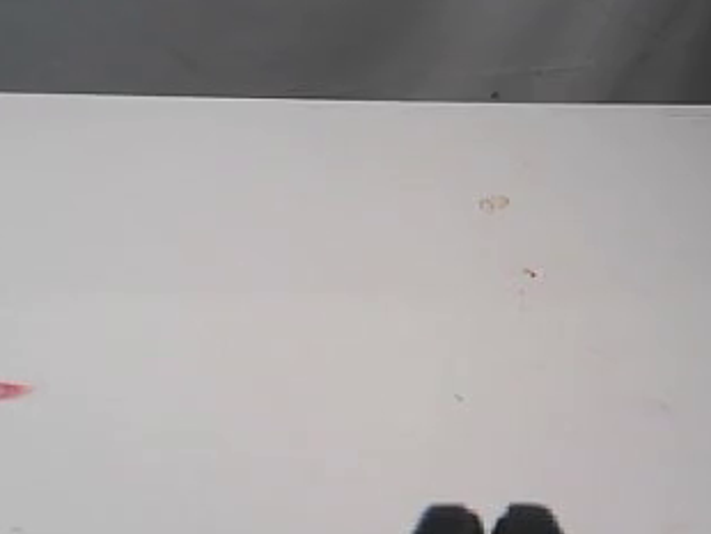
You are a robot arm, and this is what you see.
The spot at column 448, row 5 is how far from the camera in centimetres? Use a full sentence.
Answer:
The spot at column 448, row 5 lies at roughly 95.2 cm from the camera.
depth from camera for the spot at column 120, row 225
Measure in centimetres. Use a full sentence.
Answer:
The spot at column 120, row 225 lies at roughly 55.4 cm from the camera.
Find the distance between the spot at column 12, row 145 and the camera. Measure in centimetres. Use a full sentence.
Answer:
The spot at column 12, row 145 appears at a camera distance of 63.1 cm.
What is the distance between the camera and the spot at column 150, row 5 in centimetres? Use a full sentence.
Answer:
In camera coordinates, the spot at column 150, row 5 has a depth of 95.4 cm.
